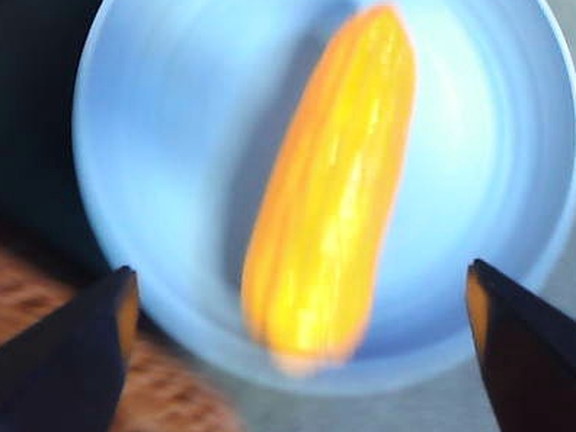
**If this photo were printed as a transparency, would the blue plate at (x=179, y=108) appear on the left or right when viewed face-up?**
left

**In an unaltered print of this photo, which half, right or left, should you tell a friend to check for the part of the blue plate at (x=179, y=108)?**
left

